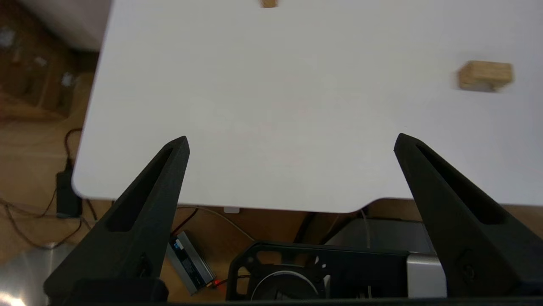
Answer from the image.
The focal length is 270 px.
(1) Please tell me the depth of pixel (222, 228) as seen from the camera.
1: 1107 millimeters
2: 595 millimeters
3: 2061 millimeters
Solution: 1
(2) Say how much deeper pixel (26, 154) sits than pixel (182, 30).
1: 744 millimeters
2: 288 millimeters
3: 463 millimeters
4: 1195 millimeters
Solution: 1
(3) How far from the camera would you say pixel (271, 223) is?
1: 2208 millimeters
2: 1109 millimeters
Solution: 2
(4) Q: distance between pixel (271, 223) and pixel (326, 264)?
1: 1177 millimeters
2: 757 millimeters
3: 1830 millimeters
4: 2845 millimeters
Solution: 2
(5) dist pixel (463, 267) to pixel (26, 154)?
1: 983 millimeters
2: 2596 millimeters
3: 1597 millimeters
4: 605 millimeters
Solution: 3
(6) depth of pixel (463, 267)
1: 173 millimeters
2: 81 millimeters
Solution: 2
